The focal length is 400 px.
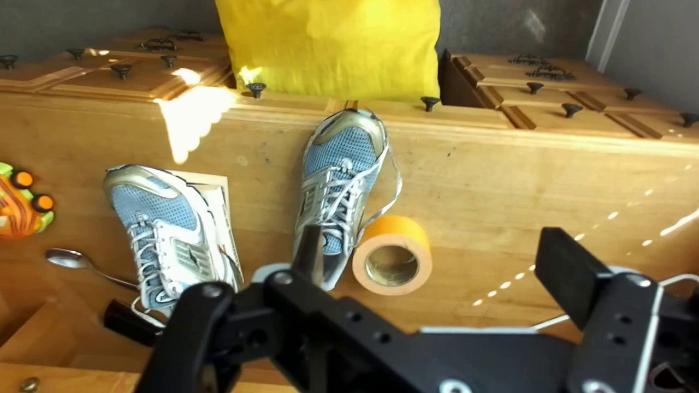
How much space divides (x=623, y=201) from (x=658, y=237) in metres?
0.093

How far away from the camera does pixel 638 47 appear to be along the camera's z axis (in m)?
0.948

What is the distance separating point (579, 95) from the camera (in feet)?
2.472

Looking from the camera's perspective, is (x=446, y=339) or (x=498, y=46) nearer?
(x=446, y=339)

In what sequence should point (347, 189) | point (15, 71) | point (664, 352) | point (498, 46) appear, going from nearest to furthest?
point (664, 352), point (347, 189), point (15, 71), point (498, 46)

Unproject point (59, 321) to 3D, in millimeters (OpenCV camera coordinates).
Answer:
(-532, 224, 728)

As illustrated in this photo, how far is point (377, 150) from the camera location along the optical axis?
19.68 inches

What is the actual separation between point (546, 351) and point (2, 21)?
1.656 m

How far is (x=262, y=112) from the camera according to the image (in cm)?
54.7

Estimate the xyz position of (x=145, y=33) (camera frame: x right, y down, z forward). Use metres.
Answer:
(-0.566, -0.451, 1.095)

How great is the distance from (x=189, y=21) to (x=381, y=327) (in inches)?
51.15

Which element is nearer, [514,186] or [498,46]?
[514,186]

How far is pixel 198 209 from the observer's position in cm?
53.1

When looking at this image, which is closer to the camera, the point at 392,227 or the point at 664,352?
the point at 664,352

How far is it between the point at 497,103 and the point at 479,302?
347 millimetres

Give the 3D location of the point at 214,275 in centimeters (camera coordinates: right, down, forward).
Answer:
(-19.1, 10.7, 55.3)

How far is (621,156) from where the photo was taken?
0.537 m

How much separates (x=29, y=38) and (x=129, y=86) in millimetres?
943

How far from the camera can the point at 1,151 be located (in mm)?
589

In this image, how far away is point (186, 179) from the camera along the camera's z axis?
578 millimetres

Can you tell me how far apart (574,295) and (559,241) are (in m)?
0.020

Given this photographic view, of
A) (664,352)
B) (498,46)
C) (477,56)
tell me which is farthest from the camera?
(498,46)

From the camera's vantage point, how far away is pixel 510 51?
1179 millimetres
